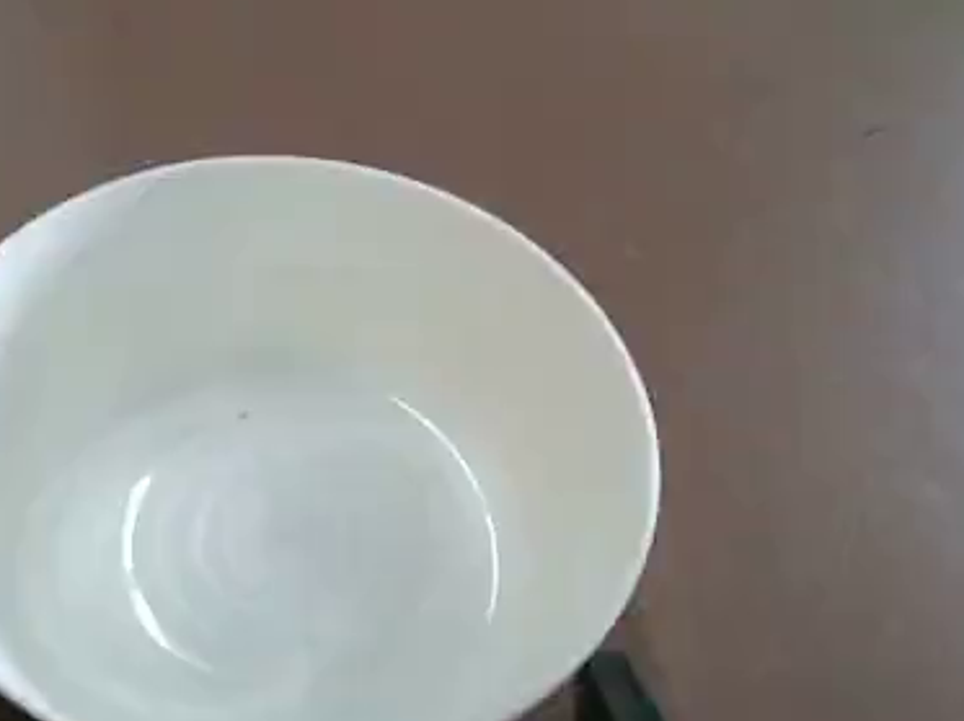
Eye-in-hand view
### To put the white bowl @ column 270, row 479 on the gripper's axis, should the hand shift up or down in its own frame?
For pointing at the white bowl @ column 270, row 479, the required vertical shift in the gripper's own frame is up.

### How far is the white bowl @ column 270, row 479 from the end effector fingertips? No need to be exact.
The Euclidean distance from the gripper fingertips to the white bowl @ column 270, row 479 is 4 centimeters.

